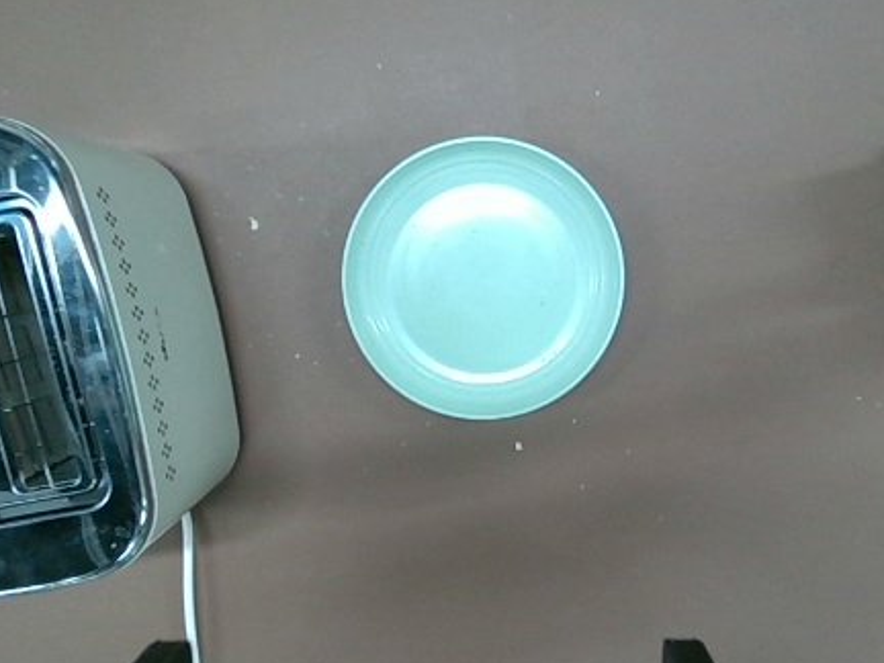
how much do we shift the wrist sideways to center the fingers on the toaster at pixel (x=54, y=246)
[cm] 20.6 left
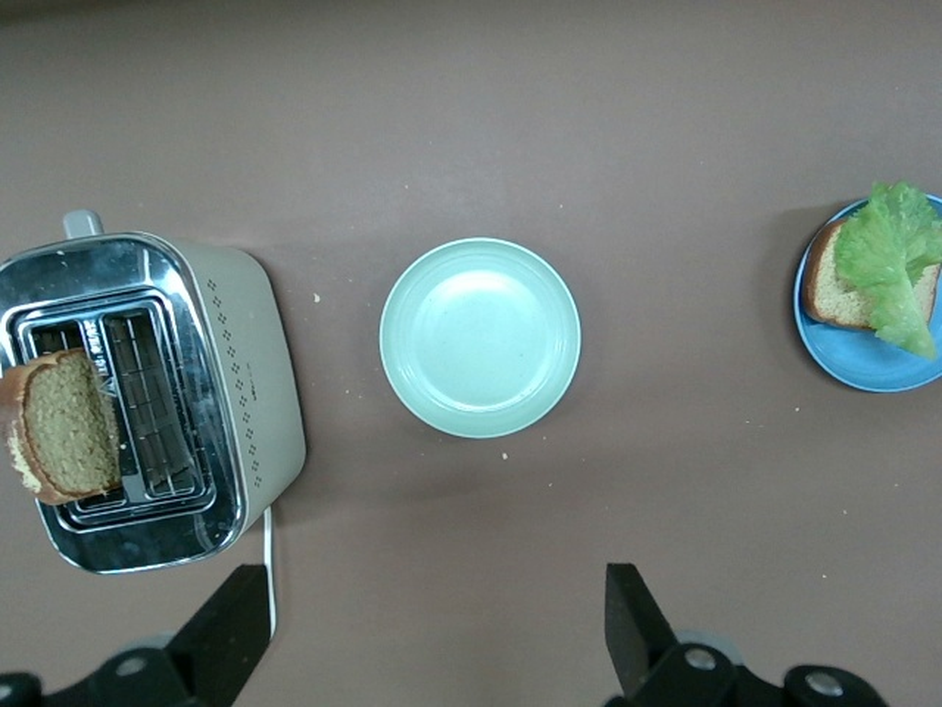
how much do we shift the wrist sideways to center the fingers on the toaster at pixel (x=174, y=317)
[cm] 20.4 left
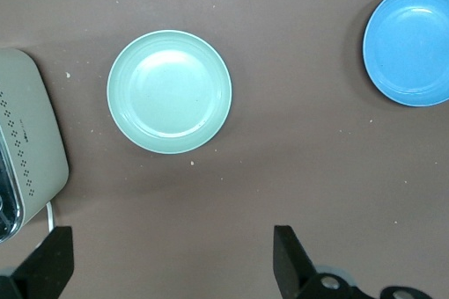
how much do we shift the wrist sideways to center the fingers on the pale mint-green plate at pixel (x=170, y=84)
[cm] 3.2 left
